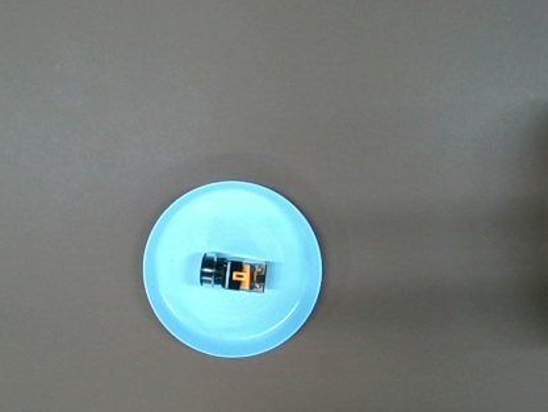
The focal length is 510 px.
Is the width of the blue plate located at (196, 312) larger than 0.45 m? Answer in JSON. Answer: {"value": false}
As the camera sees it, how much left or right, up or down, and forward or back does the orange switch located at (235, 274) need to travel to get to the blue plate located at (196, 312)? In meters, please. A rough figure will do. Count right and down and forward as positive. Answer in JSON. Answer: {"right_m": -0.04, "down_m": 0.04, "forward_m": 0.04}
